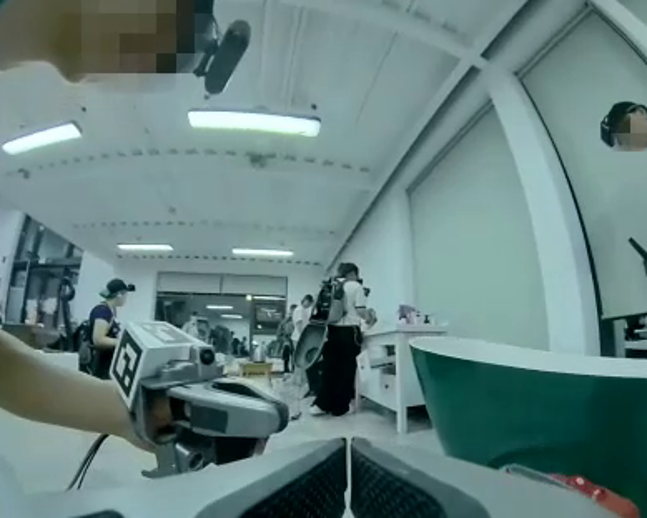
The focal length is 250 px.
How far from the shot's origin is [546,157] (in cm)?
113.2

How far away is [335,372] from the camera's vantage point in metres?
1.986

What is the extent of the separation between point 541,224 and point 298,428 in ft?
6.904

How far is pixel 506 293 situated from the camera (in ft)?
4.795

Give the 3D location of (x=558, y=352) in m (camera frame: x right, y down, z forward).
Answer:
(1.173, 0.411, 0.892)

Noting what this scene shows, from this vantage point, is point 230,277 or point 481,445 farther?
point 230,277

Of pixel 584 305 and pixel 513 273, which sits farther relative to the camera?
pixel 513 273

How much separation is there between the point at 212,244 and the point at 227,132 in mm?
2602

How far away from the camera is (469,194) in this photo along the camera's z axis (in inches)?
77.40

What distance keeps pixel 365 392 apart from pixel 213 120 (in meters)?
2.816

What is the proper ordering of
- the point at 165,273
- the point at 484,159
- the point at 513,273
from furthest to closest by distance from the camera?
the point at 165,273
the point at 484,159
the point at 513,273

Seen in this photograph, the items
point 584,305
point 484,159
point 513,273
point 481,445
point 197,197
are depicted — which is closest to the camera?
point 481,445

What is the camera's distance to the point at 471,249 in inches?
73.51

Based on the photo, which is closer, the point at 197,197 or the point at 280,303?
the point at 197,197

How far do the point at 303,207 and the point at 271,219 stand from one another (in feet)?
2.217

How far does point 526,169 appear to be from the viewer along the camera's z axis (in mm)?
1271

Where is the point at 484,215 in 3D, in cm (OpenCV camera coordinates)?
(124.0, -38.4, 177.0)

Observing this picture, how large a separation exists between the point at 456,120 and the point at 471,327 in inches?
71.66

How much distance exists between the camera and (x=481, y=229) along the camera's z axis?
5.861ft

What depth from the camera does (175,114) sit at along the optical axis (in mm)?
2345

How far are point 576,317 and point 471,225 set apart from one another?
3.897 feet

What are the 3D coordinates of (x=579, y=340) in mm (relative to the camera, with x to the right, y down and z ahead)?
(1205, 322, 800)

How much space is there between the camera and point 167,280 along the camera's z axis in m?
4.590
